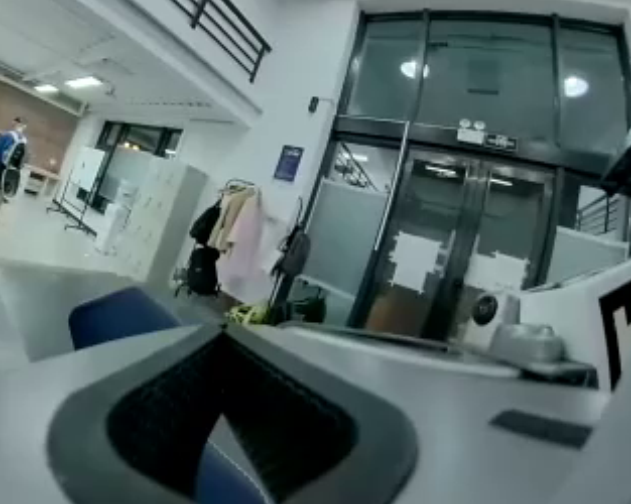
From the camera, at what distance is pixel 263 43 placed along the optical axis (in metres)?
3.781

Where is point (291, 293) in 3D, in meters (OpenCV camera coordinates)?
(-0.281, 0.503, 3.784)

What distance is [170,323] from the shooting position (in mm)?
724

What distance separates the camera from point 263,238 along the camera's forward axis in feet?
11.632

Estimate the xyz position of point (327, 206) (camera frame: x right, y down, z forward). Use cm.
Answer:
(15.7, -54.3, 376.3)

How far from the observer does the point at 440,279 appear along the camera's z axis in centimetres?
325.0

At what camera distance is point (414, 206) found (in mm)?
3399

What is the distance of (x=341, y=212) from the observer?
12.142ft

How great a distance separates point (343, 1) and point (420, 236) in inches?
134.31

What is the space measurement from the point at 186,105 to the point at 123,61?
4.353ft

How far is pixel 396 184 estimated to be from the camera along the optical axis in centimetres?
342.4

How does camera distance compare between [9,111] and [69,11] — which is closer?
[69,11]

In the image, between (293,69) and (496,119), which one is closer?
(496,119)

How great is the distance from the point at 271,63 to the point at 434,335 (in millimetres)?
4082

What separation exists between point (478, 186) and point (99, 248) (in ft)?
17.558

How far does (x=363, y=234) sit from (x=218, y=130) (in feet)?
8.604

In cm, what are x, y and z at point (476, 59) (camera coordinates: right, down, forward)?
(212.3, -217.5, 326.3)

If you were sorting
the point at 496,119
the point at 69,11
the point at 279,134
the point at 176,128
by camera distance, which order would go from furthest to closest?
the point at 176,128, the point at 279,134, the point at 496,119, the point at 69,11

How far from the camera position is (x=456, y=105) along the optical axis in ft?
10.916

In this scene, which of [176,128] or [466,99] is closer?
[466,99]

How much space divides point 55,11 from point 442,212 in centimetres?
473.7

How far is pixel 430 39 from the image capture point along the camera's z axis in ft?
11.387

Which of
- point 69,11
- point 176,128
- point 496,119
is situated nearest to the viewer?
point 69,11
